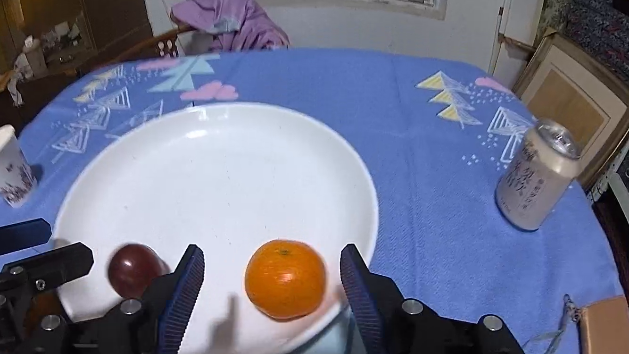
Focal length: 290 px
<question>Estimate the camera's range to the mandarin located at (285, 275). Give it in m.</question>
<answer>0.145 metres</answer>
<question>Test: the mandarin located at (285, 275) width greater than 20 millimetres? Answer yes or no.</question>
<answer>yes</answer>
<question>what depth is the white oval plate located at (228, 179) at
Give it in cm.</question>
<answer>26.0 centimetres</answer>
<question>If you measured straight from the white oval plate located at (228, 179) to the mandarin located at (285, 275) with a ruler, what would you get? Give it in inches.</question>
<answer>5.3 inches</answer>
